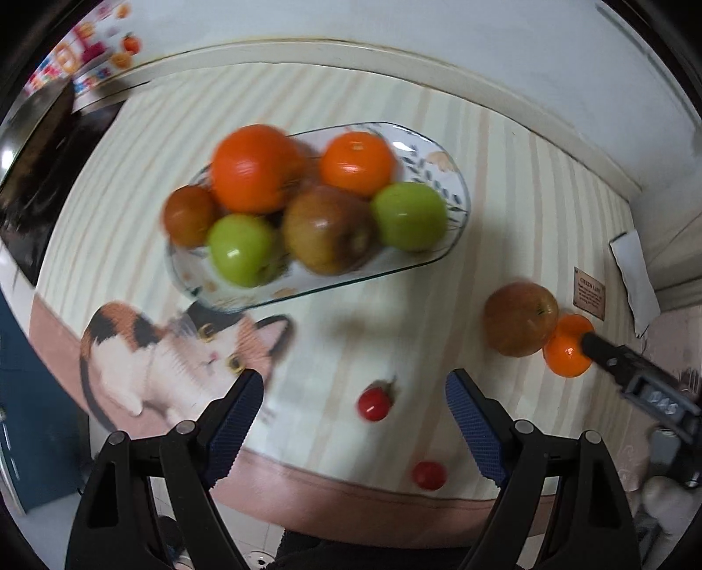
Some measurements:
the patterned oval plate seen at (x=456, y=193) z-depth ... 22cm
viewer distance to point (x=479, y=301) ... 23cm
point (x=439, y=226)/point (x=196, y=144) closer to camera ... point (x=439, y=226)
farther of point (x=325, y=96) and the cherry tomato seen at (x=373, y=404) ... point (x=325, y=96)
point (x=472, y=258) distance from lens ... 23cm
